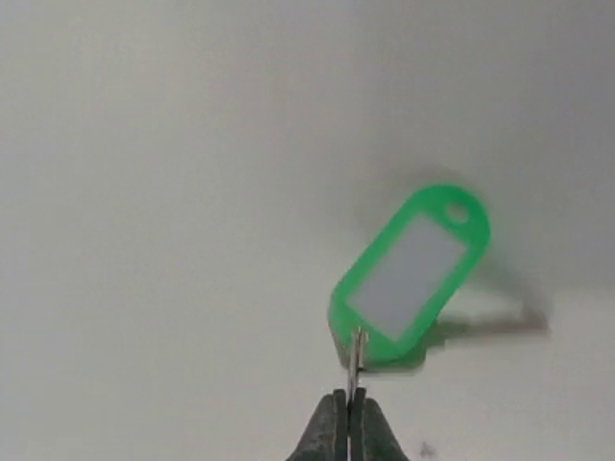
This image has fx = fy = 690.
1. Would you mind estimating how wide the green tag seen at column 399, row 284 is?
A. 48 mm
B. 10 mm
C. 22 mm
C
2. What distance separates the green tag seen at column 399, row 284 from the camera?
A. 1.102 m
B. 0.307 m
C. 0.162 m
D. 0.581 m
C
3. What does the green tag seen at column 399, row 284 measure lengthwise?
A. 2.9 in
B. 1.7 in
B
